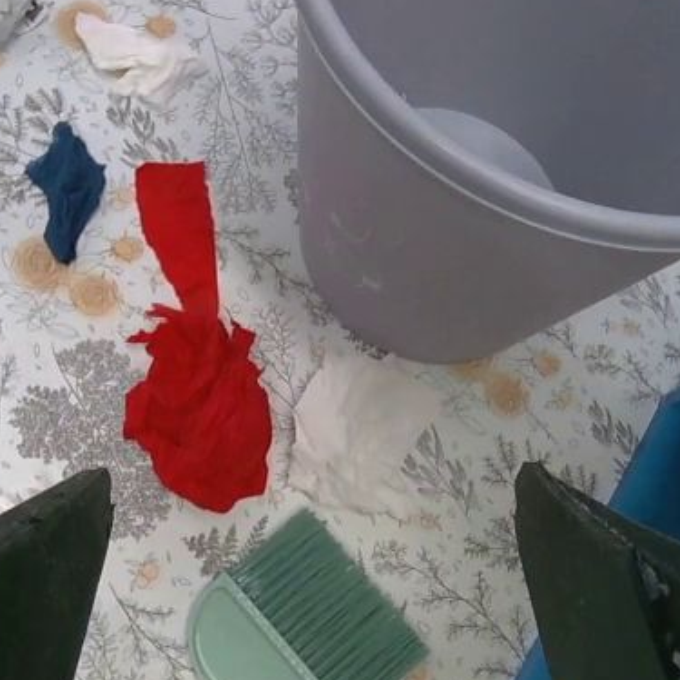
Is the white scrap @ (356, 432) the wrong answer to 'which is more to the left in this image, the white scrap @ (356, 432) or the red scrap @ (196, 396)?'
Yes
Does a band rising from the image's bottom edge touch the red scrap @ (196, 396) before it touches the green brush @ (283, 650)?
No
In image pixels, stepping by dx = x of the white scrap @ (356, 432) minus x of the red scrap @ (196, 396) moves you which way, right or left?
Right
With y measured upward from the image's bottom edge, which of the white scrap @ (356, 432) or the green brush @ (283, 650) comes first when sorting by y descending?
The white scrap
